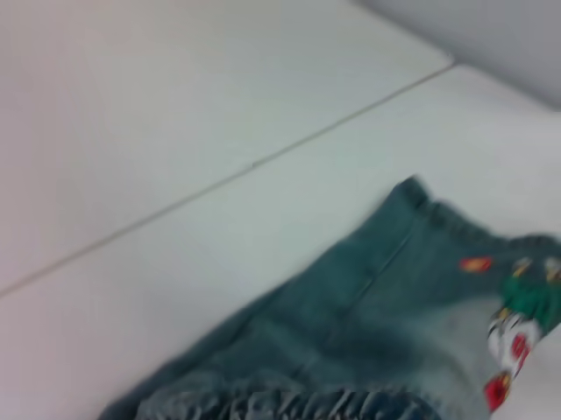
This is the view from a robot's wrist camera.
Question: Estimate the camera's range to the spot at [144, 151]. (Unit: cm)
Answer: about 54.1 centimeters

Question: Compare the depth of the spot at [35, 93] and the spot at [302, 392]; which is closer to the camera?
Answer: the spot at [302, 392]

Question: Going by depth from the camera, is the spot at [143, 244] the nearer one relative to the spot at [100, 321]? True or false?
Answer: false

